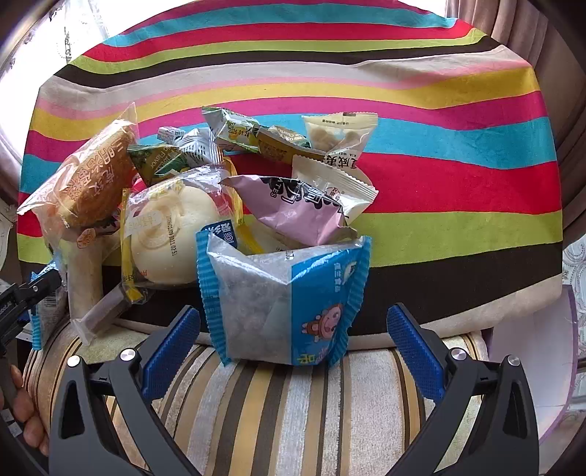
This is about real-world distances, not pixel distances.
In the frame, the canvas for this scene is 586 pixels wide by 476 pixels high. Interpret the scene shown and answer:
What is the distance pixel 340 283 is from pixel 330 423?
0.073 meters

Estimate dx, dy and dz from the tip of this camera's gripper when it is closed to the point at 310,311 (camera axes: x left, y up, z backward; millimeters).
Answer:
(-6, 7, 35)

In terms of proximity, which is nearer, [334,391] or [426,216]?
[334,391]

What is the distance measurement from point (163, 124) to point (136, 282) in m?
0.230

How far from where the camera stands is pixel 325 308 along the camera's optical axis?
96 mm

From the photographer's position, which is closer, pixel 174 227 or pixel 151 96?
pixel 174 227

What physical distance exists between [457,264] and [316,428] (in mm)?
158

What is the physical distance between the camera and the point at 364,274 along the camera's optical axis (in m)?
0.100

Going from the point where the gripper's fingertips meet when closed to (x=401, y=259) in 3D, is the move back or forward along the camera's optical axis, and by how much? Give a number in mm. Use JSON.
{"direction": "forward", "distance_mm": 23}

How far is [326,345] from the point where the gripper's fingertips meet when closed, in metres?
0.033

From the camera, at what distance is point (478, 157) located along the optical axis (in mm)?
203

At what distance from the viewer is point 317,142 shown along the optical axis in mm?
165

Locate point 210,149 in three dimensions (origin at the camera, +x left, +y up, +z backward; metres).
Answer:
(0.074, 0.083, -0.178)

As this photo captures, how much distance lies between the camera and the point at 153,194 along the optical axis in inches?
4.90

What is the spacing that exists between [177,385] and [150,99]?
1.280 ft

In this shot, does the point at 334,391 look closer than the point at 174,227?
Yes

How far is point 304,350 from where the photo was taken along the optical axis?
0.100 metres

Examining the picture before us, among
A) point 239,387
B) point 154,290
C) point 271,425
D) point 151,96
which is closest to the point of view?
point 271,425

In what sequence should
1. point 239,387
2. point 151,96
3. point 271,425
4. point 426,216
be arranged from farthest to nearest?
point 151,96, point 426,216, point 239,387, point 271,425

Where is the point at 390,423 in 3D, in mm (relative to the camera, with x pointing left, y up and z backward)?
(-49, -92, -80)

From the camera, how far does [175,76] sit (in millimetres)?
270

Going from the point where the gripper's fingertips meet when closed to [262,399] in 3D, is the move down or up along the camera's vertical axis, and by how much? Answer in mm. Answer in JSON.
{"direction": "down", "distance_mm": 47}

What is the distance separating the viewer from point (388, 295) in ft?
0.465

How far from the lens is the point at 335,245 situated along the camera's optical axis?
0.341ft

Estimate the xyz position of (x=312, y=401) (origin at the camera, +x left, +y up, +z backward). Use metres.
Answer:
(-0.009, -0.083, -0.097)

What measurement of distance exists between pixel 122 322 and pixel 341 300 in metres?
0.169

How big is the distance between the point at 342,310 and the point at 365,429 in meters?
0.066
